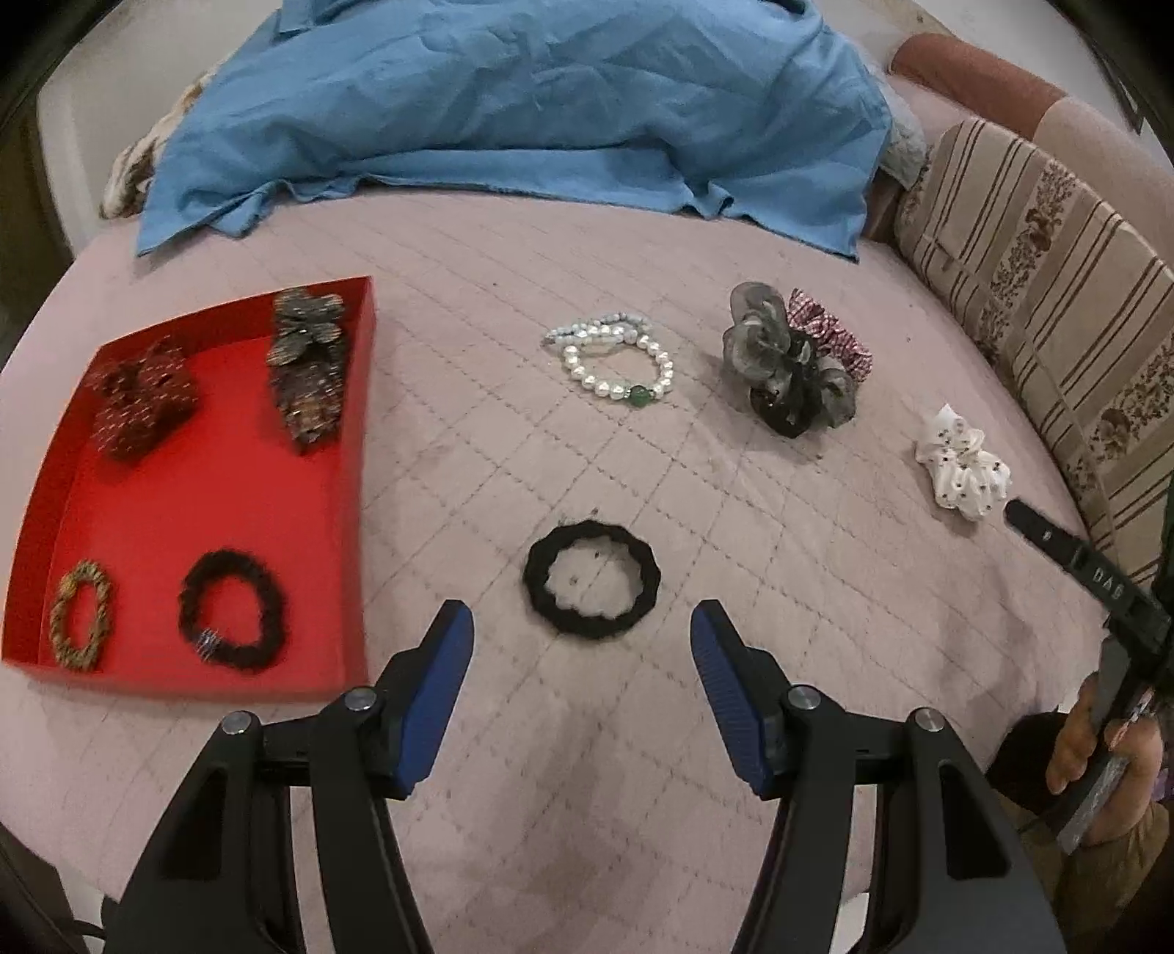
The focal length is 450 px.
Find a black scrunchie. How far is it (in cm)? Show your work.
Pixel: (569, 621)
Opposite edges: (526, 564), (656, 593)
Span in pixels = sqrt((656 - 526)**2 + (593 - 564)**2) = 133 px
Physical span ~ 5.7 cm
Depth = focal length * physical span / span in pixels = 450 * 5.7 / 133 = 19.3 cm
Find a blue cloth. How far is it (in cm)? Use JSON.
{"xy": [621, 133], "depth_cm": 39.1}
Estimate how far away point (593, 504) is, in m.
0.21
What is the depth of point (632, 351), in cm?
28.2
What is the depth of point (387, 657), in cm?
15.7
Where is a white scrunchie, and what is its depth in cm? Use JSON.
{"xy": [968, 492], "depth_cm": 22.9}
